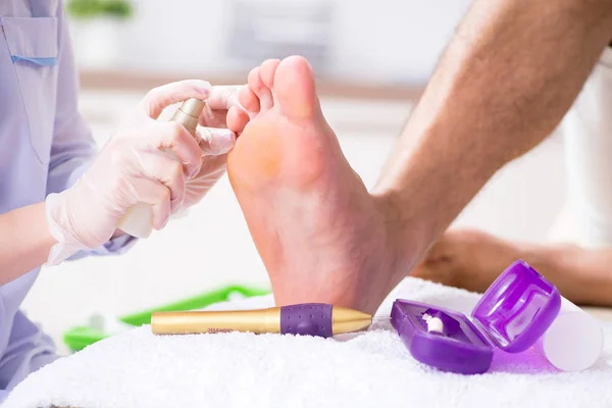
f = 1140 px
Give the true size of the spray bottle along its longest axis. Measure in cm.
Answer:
14.0
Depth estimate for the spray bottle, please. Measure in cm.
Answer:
105.7
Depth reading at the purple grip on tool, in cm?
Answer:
99.1
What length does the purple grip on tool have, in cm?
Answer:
4.3
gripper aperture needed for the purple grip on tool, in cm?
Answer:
2.7
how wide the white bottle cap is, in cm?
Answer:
5.4
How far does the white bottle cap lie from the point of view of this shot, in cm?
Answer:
95.4
